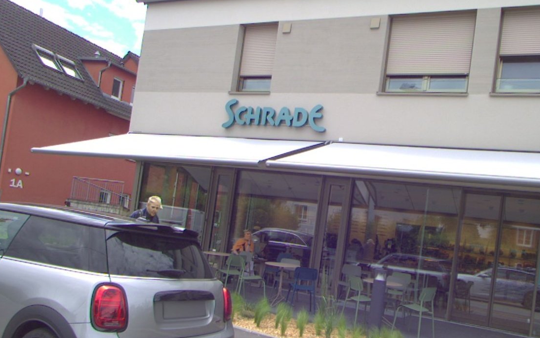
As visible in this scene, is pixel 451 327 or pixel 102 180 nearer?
pixel 451 327

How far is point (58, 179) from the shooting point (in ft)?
74.4

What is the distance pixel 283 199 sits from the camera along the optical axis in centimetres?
1935

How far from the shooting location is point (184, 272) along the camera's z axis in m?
3.78

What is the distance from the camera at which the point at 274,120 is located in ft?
38.2

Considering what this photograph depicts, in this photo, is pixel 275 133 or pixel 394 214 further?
pixel 394 214

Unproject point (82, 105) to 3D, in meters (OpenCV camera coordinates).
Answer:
(-8.54, -2.71, 23.69)

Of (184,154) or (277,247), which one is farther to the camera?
(277,247)

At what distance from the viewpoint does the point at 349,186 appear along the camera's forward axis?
10.7 metres

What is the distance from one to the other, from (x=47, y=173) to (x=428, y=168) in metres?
19.0

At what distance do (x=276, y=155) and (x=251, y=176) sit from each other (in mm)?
7448

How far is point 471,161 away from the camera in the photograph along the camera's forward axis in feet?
27.5

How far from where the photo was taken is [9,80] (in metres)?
21.4

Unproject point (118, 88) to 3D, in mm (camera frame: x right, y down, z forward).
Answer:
(-7556, -3853, 25878)

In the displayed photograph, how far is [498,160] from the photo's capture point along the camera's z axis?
8.26m

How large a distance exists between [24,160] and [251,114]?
13552 millimetres

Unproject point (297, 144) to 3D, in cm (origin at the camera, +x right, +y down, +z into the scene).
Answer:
(63, -49, 1056)

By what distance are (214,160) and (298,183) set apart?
5.51 metres

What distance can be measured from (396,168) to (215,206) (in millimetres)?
6090

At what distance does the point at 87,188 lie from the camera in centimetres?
2397

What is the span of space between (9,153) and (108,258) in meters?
19.7

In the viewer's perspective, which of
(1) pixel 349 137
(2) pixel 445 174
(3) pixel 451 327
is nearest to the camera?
(2) pixel 445 174

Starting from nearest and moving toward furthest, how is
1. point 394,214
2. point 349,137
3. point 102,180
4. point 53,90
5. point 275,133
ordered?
point 349,137
point 275,133
point 394,214
point 102,180
point 53,90
